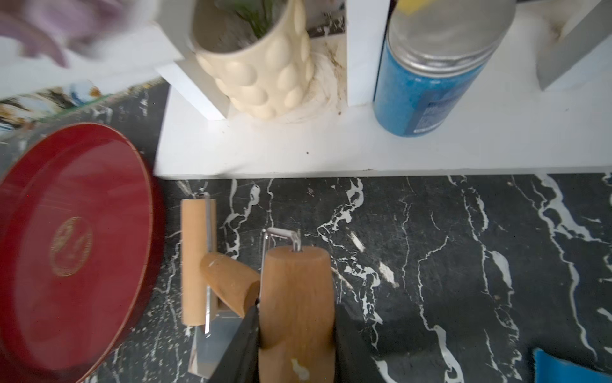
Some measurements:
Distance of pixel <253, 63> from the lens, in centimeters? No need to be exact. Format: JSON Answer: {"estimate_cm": 17}
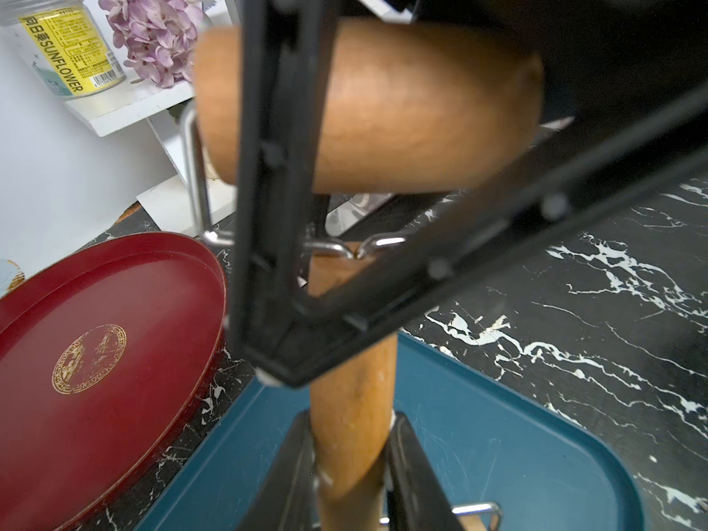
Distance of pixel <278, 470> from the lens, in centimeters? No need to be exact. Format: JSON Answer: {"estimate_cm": 7}
